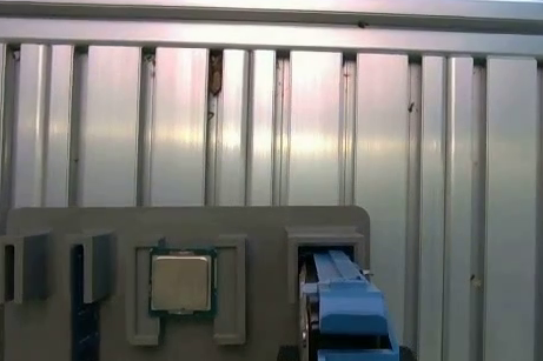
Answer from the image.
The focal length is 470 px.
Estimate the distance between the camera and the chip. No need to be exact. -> 25 centimeters
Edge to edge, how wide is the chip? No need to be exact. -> 3 centimeters
